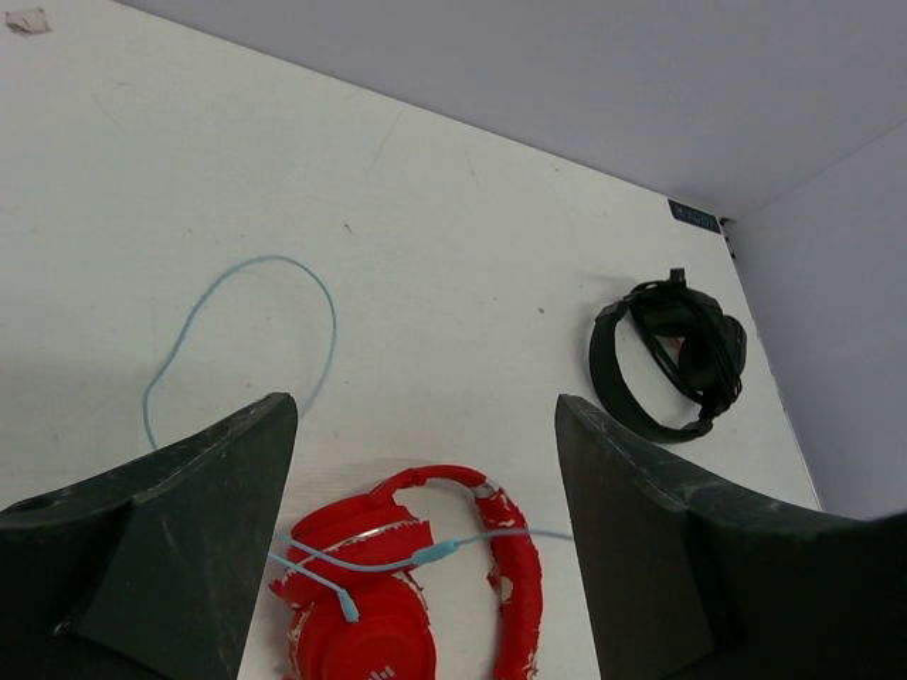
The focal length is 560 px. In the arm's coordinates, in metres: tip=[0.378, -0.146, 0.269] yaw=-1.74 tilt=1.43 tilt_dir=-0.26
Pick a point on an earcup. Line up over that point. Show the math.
Earcup: at (389, 645)
Spot straight below the gripper: (222, 546)
Gap right in the picture: about 0.085 m
Gap up in the picture: about -0.052 m
Picture right, in the arm's axes = (cos(yaw), sin(yaw)) = (cos(-1.74), sin(-1.74)) = (-0.168, -0.986)
Picture up, in the arm's axes = (-sin(yaw), cos(yaw)) = (0.986, -0.168)
Move = gap right * picture right + gap up * picture up = 0.085 * (-0.168, -0.986) + (-0.052) * (0.986, -0.168) = (-0.066, -0.075) m
New position = tip + move = (0.378, -0.146) + (-0.066, -0.075) = (0.312, -0.221) m
Length of the move = sqrt((-0.066)^2 + (-0.075)^2) = 0.100 m
Lined up already (within 0.02 m)? 0.100 >= 0.02, so no
